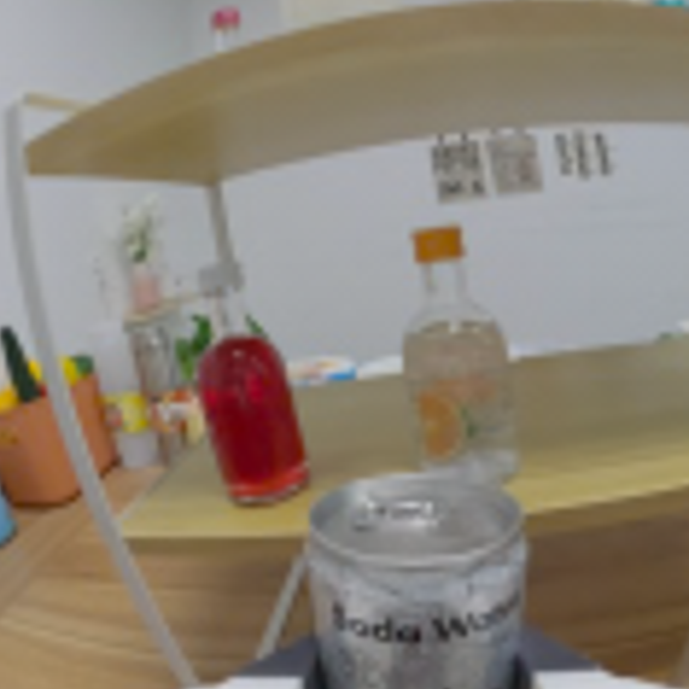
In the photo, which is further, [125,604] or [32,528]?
[32,528]

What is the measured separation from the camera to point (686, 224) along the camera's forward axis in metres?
1.703

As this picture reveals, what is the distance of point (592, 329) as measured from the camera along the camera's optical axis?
74.18 inches

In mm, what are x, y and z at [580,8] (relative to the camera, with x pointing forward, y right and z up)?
(119, 68, 106)

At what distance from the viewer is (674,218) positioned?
171.0 cm

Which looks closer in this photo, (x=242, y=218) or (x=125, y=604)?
(x=125, y=604)

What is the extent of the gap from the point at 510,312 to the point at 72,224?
5.163 ft

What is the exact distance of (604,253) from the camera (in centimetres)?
180.5

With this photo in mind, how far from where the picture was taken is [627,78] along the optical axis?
18.0 centimetres

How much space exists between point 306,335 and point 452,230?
1.944 meters

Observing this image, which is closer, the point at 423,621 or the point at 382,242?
the point at 423,621

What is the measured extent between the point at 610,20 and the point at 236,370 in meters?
0.182

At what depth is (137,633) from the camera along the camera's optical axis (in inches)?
13.45

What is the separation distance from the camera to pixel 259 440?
19.8 centimetres

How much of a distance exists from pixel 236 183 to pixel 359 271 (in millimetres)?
636

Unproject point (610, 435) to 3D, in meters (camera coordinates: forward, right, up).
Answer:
(0.200, 0.116, -0.039)

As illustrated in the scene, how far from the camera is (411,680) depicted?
88 mm

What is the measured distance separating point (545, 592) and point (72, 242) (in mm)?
1323

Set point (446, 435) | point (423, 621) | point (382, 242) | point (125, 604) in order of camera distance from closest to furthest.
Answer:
point (423, 621)
point (446, 435)
point (125, 604)
point (382, 242)

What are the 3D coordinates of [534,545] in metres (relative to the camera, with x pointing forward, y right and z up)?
(0.369, 0.151, -0.163)

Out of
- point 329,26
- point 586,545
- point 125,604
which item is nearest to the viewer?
point 329,26

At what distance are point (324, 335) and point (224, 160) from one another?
1.816m

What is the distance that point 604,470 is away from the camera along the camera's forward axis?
174 millimetres
